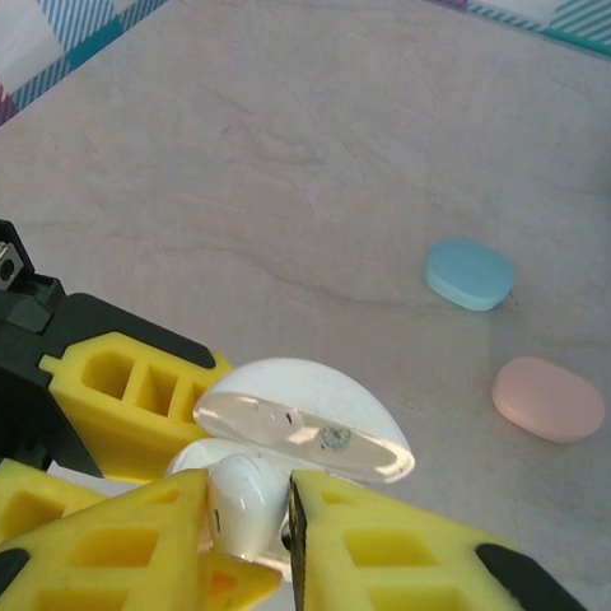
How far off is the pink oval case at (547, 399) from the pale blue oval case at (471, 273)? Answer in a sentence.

That's roughly 9.5 cm.

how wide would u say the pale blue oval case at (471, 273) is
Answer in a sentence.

It measures about 5.8 cm.

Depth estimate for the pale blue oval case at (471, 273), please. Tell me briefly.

34.4 cm.

